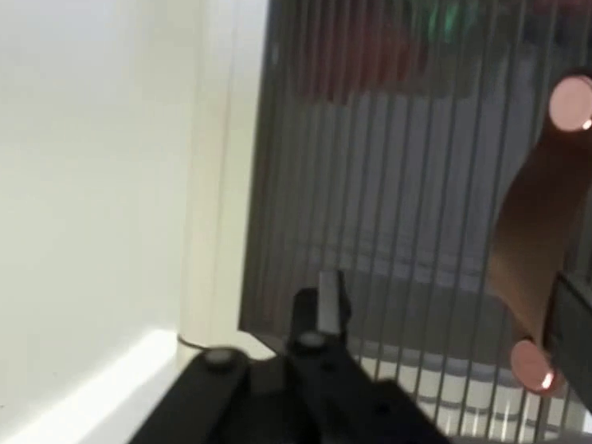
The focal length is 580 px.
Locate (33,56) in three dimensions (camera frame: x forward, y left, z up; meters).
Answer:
(0.638, 0.273, 0.173)

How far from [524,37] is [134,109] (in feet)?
1.484

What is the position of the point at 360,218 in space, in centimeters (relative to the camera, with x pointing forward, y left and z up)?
(30.6, -3.4, 0.2)

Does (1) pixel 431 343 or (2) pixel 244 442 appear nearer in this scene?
(2) pixel 244 442

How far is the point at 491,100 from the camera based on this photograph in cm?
27.7

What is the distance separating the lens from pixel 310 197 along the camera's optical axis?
312 millimetres

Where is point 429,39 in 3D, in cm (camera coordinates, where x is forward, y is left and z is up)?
(28.1, -6.4, 8.8)

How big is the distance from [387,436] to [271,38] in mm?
250

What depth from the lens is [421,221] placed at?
0.975 feet

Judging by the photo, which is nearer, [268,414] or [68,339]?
[268,414]

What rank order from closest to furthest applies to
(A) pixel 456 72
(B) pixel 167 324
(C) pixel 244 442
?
(C) pixel 244 442, (A) pixel 456 72, (B) pixel 167 324

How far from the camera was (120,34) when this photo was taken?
24.08 inches

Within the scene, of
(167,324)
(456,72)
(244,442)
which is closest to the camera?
(244,442)

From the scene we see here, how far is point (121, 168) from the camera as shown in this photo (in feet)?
2.111

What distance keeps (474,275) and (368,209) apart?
64mm

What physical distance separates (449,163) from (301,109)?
0.081 meters

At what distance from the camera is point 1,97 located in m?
0.659

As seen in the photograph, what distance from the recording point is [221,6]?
304 millimetres

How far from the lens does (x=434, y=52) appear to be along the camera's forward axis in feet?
0.922

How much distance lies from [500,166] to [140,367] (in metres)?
0.540

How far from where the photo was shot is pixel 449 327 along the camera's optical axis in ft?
0.986

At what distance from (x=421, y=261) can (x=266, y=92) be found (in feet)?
0.391
